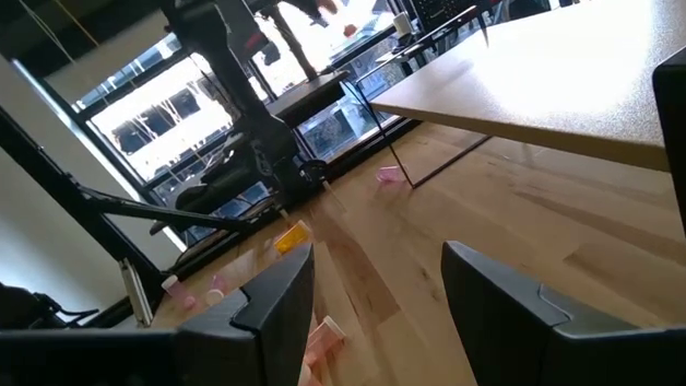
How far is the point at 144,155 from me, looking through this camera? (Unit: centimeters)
About 313.6 centimeters
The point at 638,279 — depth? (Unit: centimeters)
About 24.7 centimeters
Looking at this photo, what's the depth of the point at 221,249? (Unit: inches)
About 30.0 inches
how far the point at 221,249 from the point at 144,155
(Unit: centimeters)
About 283.5 centimeters
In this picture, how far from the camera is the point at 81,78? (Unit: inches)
About 111.5 inches
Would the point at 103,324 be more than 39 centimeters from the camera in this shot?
Yes
